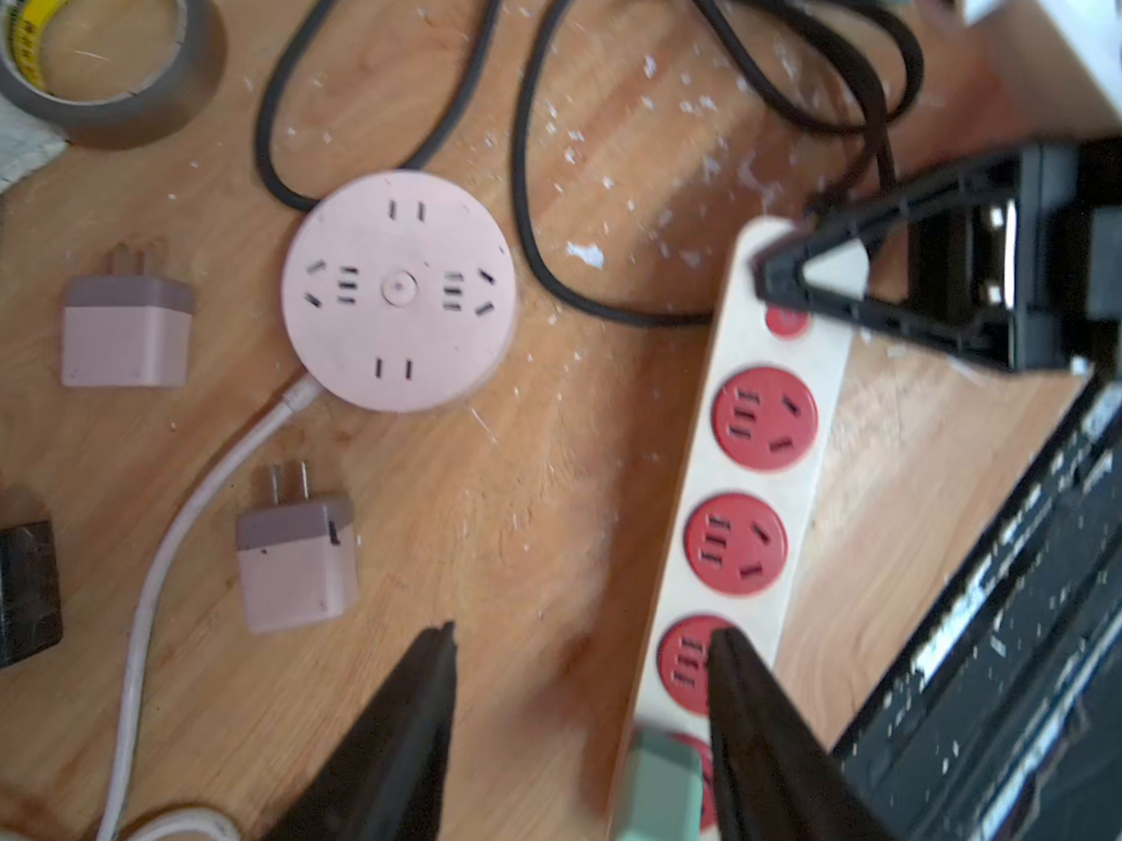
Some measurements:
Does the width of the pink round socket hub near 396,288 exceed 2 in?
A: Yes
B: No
A: Yes

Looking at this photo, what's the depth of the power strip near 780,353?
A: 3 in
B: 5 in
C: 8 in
C: 8 in

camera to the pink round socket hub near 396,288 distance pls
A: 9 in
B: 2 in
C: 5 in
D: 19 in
A: 9 in

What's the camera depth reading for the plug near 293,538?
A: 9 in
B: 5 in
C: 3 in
A: 9 in

